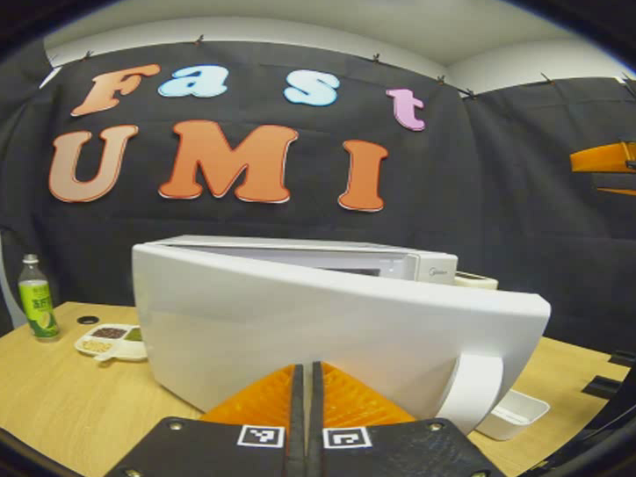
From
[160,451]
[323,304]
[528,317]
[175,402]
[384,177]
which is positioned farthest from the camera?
[384,177]

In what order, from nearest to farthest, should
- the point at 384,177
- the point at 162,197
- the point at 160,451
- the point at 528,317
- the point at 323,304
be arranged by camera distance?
the point at 160,451, the point at 528,317, the point at 323,304, the point at 162,197, the point at 384,177

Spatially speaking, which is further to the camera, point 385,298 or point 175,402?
point 175,402

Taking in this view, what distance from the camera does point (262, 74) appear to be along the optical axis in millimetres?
796

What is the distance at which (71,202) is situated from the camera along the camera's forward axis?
61.3 centimetres

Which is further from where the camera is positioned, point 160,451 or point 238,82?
point 238,82

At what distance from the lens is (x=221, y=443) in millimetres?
59

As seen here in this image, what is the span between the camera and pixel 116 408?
0.226 metres

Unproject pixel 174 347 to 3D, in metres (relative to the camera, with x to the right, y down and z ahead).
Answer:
(-0.148, 0.126, 0.242)

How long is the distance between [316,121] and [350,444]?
0.924m

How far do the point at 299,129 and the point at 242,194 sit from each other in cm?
29.7

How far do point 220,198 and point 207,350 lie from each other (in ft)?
2.075

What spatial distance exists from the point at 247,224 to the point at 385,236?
458mm

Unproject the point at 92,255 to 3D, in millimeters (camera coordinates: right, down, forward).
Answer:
(-686, 44, 656)

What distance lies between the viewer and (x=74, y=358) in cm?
30.2

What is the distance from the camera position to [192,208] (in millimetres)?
742

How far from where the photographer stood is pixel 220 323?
0.642ft

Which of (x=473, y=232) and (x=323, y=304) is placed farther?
(x=473, y=232)

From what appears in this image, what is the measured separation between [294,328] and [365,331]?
4.5 cm

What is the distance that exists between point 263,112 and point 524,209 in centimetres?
98.0

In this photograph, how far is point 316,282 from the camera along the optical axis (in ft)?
0.512

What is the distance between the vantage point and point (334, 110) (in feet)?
2.818

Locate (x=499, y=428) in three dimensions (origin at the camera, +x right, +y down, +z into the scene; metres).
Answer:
(0.205, 0.227, 0.188)
